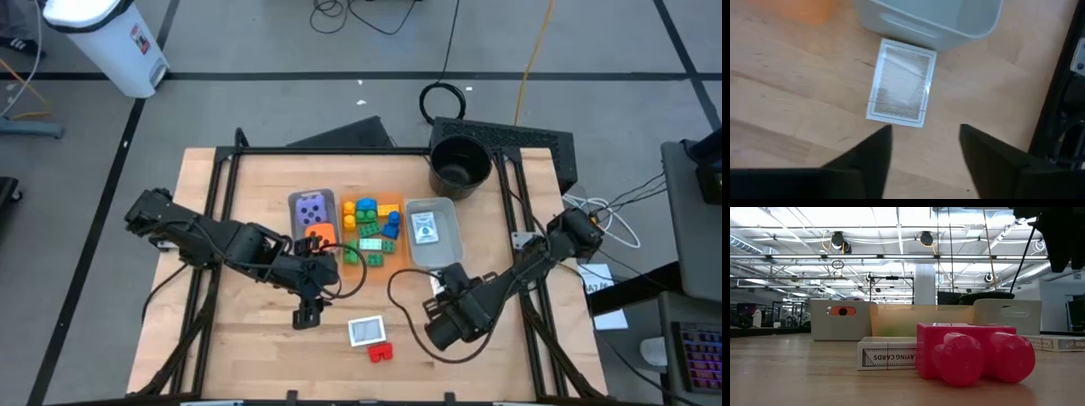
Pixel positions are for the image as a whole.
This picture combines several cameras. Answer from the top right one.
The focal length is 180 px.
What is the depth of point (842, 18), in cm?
21.3
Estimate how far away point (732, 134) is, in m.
0.189
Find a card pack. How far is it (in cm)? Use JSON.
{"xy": [902, 88], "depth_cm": 23.0}
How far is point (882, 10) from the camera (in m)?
0.147
